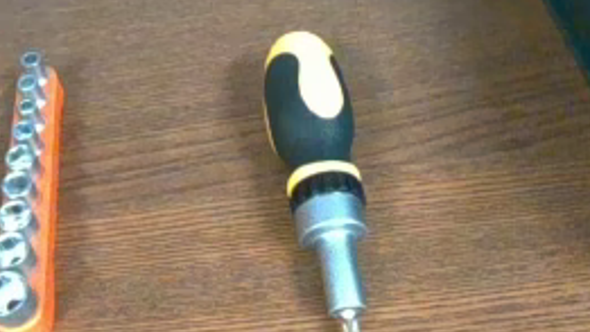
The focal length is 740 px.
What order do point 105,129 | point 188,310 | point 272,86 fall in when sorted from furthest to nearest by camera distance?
point 105,129 → point 272,86 → point 188,310

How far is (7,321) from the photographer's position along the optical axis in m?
0.215

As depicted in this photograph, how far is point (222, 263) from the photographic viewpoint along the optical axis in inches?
9.68

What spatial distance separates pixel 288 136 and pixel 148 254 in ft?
0.206

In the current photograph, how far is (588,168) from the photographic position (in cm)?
26.6

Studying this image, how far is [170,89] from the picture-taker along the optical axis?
11.75 inches

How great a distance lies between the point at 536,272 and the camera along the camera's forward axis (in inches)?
9.49

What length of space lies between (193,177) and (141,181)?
0.019 meters

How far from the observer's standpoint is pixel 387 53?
0.306 m

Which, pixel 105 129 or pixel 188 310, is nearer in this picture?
pixel 188 310

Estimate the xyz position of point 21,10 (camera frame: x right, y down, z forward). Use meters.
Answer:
(-0.127, -0.072, 0.334)

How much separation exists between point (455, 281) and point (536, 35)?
0.396ft

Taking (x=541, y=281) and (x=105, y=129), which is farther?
(x=105, y=129)

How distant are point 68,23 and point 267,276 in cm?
16.1

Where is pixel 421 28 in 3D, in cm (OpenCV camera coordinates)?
(5.1, -5.6, 31.4)

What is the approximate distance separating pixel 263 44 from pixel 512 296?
145mm

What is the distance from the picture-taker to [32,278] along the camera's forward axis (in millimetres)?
226

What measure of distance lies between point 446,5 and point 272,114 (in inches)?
4.20

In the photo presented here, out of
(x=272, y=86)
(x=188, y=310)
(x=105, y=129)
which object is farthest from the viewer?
(x=105, y=129)

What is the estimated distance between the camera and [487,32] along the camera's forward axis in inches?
12.23

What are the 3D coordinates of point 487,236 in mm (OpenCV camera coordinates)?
(63, 24, 250)

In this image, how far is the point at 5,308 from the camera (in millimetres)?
212

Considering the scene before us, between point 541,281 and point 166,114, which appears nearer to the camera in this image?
point 541,281
